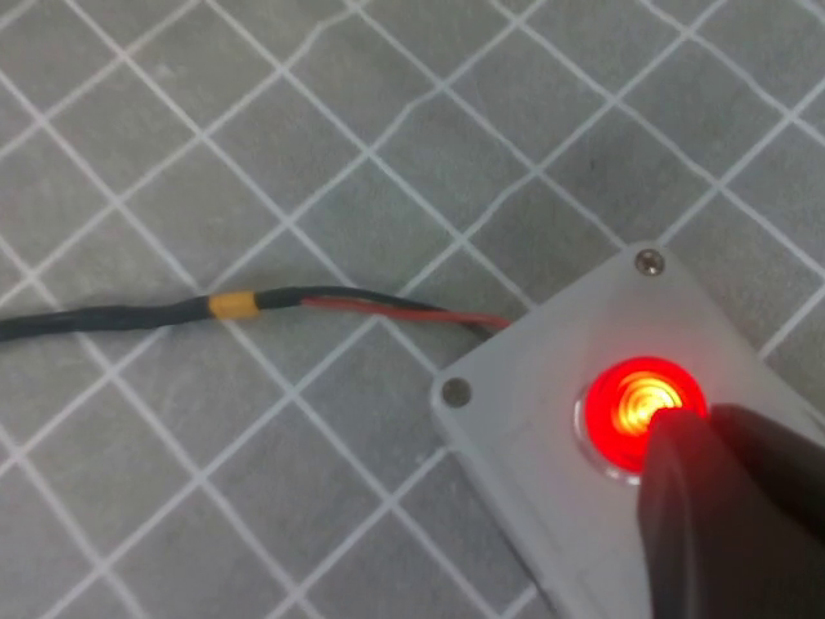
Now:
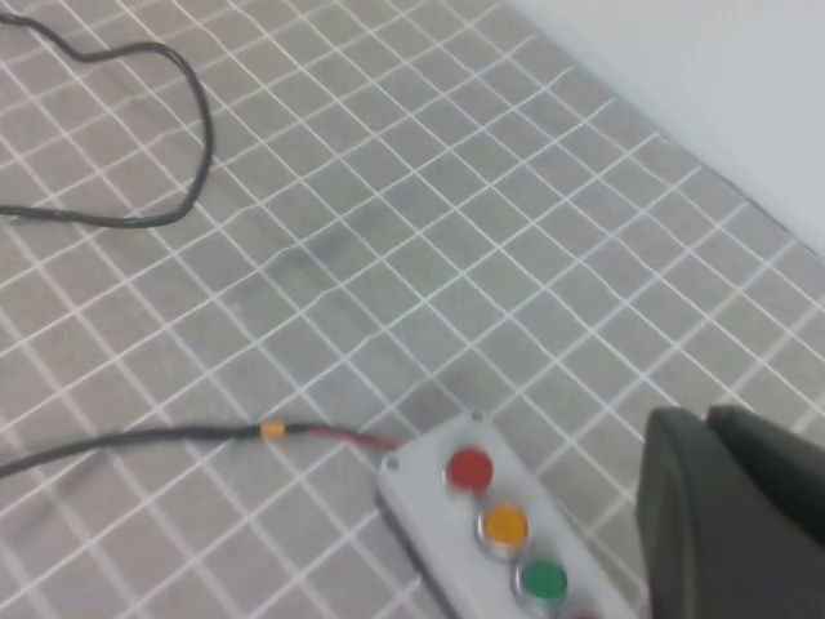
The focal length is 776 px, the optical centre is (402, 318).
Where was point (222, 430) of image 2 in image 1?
[147, 310]
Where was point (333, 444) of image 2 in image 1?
[354, 321]
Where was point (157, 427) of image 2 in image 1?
[31, 313]
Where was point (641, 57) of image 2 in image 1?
out of view
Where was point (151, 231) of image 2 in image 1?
out of view
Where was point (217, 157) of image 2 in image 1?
out of view
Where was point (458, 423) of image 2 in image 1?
[610, 275]
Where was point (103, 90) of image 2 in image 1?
out of view
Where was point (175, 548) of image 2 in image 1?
[72, 540]
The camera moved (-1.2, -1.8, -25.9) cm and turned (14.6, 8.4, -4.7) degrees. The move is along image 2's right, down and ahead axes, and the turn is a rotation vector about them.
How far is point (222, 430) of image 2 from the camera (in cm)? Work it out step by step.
In image 1: (147, 310)
Lens distortion: small
Without the rotation = (147, 310) rotated by (-14.6, -8.4, 4.7) degrees = (-3, 489)
Shift in x = -3 - 222 = -225 px
Pixels from centre = -3 - 402 = -405 px
Depth = (focal length * move right - pixels from centre * move ahead) / shift = (776 * (-1.2) - (-405) * (-25.9)) / (-225) = (-931.2 - 10489.5) / (-225) = -11420.7 / (-225) = 50.8 cm
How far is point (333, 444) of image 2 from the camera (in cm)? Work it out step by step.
In image 1: (354, 321)
Lens distortion: small
Without the rotation = (354, 321) rotated by (-14.6, -8.4, 4.7) degrees = (225, 517)
Shift in x = 225 - 333 = -108 px
Pixels from centre = 225 - 402 = -177 px
Depth = (focal length * move right - pixels from centre * move ahead) / shift = (776 * (-1.2) - (-177) * (-25.9)) / (-108) = (-931.2 - 4584.3) / (-108) = -5515.5 / (-108) = 51.1 cm
